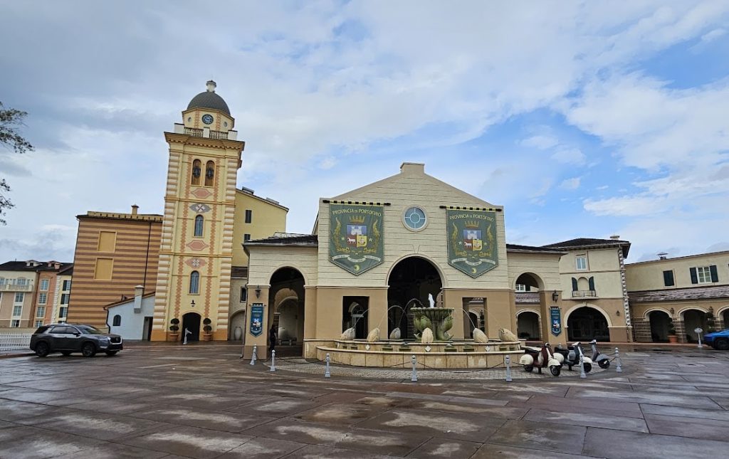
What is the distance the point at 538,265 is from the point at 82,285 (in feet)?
126

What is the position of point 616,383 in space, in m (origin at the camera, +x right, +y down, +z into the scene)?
(7.87, 4.83, 13.84)

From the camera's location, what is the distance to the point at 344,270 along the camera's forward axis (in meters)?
23.9

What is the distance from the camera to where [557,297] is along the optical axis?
2573 cm

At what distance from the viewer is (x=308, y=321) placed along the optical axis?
23.4 metres

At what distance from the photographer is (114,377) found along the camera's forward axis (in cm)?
1507

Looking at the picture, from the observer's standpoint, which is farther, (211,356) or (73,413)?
(211,356)

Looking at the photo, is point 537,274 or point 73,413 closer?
point 73,413

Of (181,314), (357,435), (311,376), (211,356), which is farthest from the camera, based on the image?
(181,314)

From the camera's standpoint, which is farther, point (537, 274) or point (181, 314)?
point (181, 314)

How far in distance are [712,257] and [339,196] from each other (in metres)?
35.1

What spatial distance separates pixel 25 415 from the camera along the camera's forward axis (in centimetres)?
912

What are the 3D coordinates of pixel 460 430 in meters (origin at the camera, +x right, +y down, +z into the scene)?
(1.73, 3.59, 7.91)

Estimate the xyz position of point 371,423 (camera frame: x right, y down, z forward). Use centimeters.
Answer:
(13, 370, 841)

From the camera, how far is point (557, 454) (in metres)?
6.46

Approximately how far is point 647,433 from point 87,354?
24494 millimetres

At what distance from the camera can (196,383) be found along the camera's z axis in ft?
44.9

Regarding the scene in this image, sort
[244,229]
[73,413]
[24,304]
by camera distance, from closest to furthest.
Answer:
[73,413]
[244,229]
[24,304]

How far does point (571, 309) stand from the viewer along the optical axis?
4256 centimetres

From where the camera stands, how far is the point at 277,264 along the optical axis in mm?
23500

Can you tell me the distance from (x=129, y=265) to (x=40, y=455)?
3868cm

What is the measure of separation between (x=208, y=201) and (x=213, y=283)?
7.31 metres

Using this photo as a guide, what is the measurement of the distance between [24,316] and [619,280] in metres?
80.0
